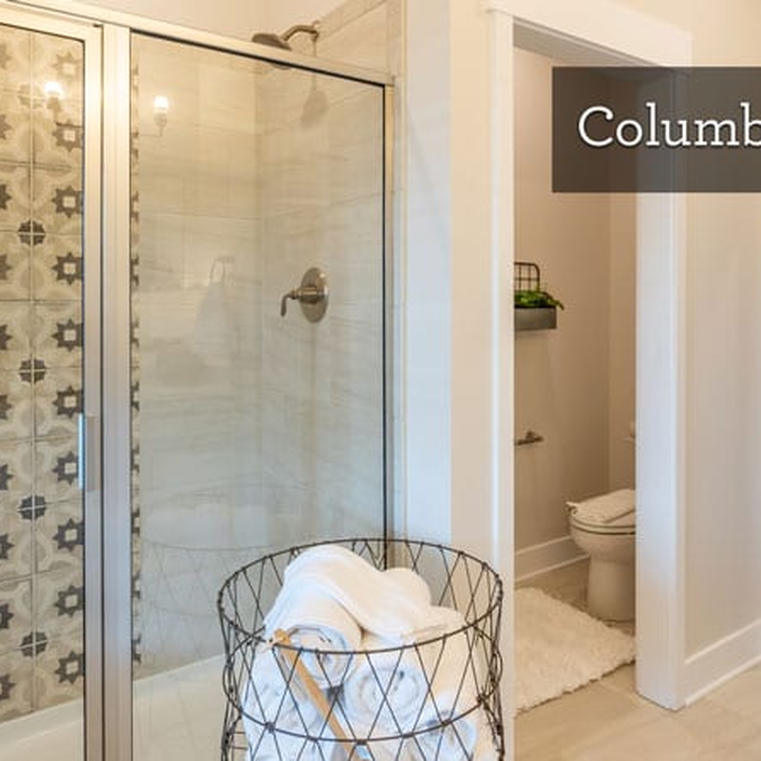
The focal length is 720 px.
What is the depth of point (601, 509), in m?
2.834
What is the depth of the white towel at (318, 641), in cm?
123.3
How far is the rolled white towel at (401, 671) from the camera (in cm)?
120.4
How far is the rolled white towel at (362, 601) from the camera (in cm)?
133.5
